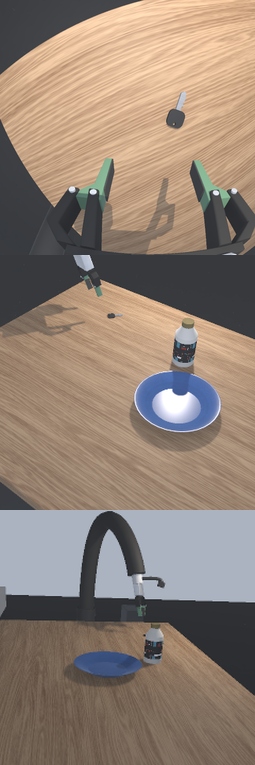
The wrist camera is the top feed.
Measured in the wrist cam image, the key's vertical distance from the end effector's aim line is 1.8 cm up.
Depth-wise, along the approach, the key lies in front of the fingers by 8.0 cm.
